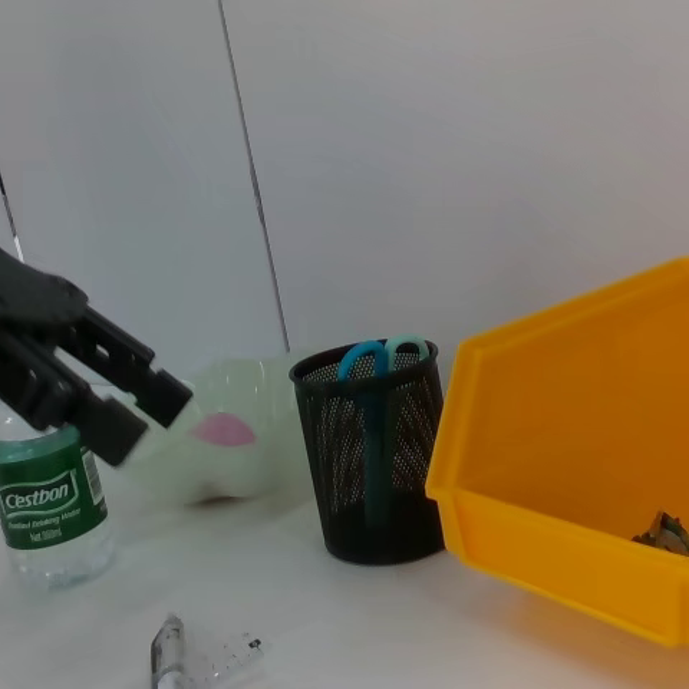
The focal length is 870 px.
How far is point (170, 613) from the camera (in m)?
0.456
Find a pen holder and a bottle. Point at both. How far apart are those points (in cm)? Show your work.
Pen holder: pixel (371, 427), depth ≈ 44.6 cm
Bottle: pixel (42, 474), depth ≈ 48.9 cm
Difference in the image plane ≈ 18.5 cm
Depth difference = 48.9 - 44.6 = 4.3 cm
Total distance = √(difference in the image plane² + depth difference²) = √(18.5² + 4.3²) = 19.0 cm
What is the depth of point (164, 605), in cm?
46.6
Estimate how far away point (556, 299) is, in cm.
60.6
